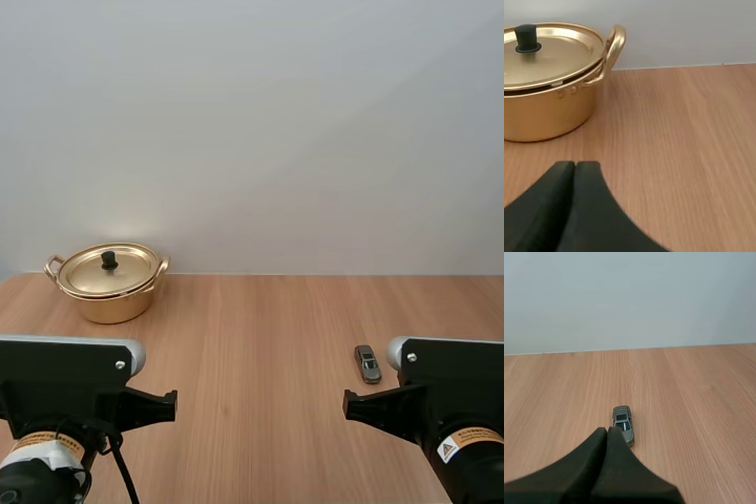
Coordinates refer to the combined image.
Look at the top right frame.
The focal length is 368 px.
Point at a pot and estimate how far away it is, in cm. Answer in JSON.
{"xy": [535, 108], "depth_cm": 33.8}
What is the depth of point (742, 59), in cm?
49.2
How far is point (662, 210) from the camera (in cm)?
28.7
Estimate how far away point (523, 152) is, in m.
0.361
